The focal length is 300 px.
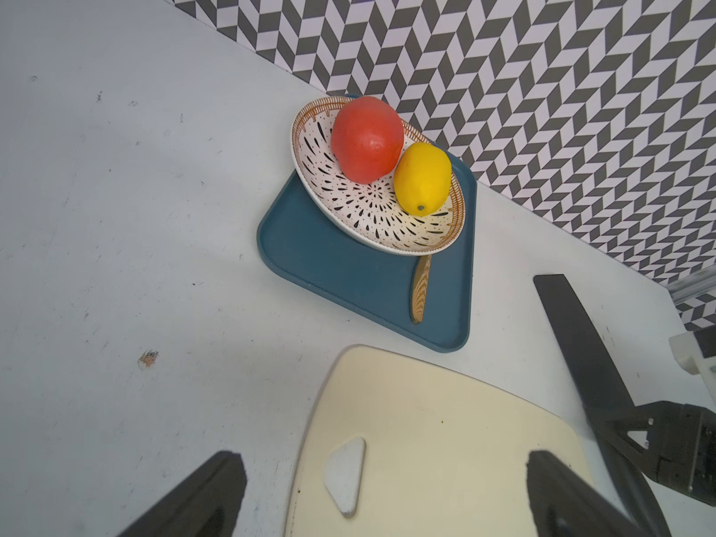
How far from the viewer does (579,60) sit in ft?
1.256

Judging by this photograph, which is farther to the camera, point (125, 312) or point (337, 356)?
point (337, 356)

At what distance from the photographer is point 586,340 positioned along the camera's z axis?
0.417 metres

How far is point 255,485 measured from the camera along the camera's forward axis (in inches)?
7.37

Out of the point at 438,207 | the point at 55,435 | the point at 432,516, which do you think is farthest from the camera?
the point at 438,207

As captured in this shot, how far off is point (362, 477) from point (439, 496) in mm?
68

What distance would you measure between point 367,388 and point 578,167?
47.8cm

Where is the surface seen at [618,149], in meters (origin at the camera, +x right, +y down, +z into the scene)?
(0.387, -0.167, 0.458)

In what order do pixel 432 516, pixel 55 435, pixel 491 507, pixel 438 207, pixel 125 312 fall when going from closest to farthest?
pixel 55 435
pixel 125 312
pixel 432 516
pixel 491 507
pixel 438 207

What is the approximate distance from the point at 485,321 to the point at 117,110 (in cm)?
42.8

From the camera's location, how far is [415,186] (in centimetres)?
33.4

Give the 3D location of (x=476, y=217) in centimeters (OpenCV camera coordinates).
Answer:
(18.2, -7.4, 46.9)

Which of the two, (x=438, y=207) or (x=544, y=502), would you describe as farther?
(x=438, y=207)

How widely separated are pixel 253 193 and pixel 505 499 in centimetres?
34.6

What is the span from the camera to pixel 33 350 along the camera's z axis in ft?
0.558

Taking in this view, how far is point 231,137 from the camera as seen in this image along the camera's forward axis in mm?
319

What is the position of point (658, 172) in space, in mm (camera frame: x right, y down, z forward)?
(466, -141, 478)

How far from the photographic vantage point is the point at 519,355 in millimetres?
355

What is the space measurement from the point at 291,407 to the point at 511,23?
45.6 cm

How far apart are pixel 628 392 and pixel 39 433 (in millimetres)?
601

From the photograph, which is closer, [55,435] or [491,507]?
[55,435]

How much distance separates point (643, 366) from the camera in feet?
1.518

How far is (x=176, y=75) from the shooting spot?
329 millimetres
